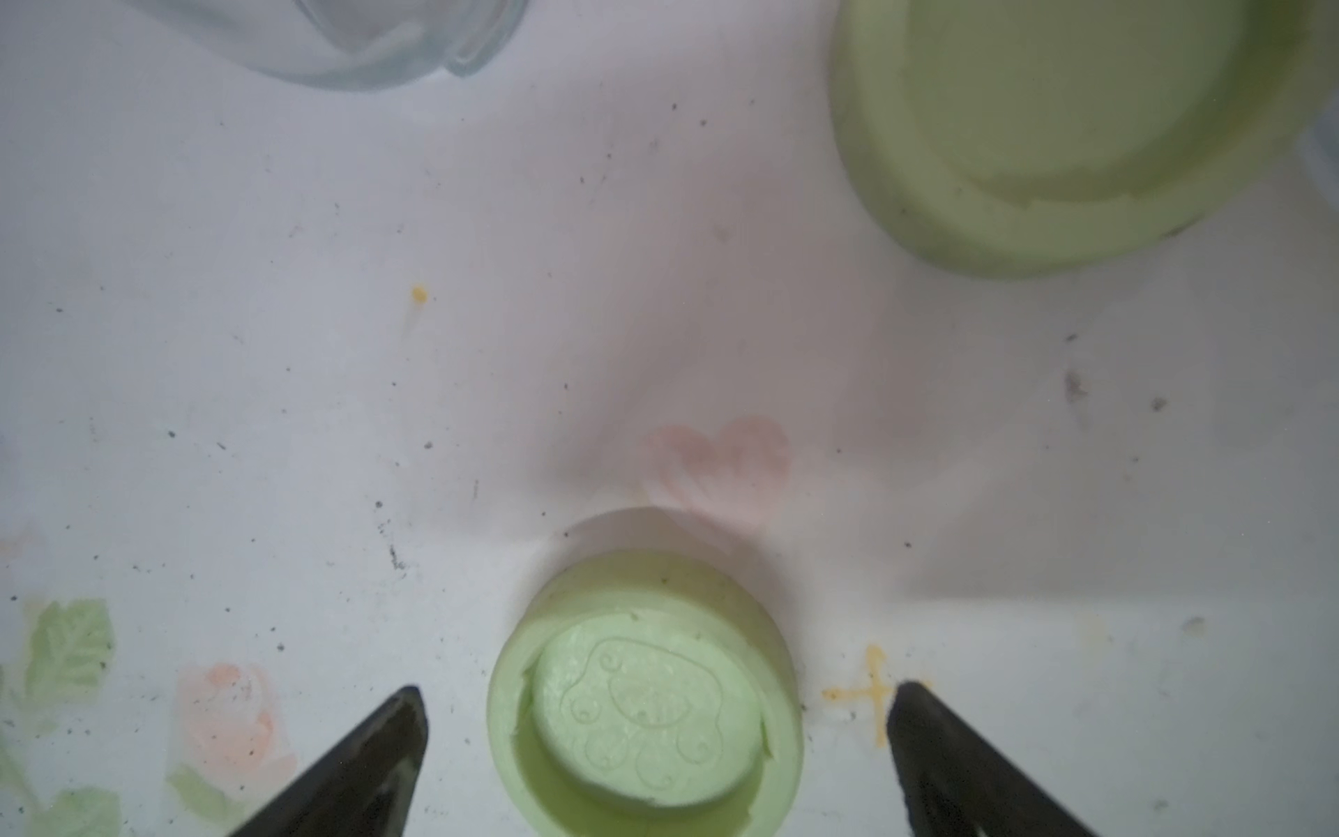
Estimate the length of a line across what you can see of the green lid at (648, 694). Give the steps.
Actual size ≈ 7.7 cm
Edges: (489, 694), (796, 694)
Apparent size = 796 − 489 = 307 px
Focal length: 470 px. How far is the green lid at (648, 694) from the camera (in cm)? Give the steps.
Depth = focal length × actual size / apparent size = 470 × 7.7 / 307 = 11.8 cm
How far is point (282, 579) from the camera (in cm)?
14.3
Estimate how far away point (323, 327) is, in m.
0.127
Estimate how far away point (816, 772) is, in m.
0.127
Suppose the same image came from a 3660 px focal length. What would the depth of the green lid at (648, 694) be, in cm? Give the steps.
Depth = focal length × actual size / apparent size = 3660 × 7.7 / 307 = 91.8 cm
